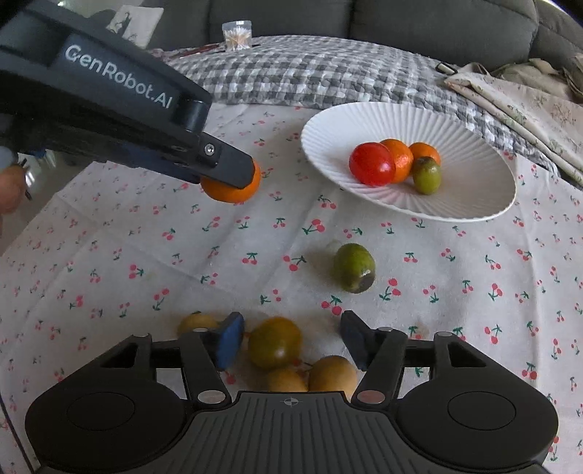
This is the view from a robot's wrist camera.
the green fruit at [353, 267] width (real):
2.7 centimeters.
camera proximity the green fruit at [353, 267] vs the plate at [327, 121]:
The green fruit.
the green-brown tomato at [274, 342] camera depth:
13.5 centimeters.
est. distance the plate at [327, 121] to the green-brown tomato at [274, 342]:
22.9 centimeters.
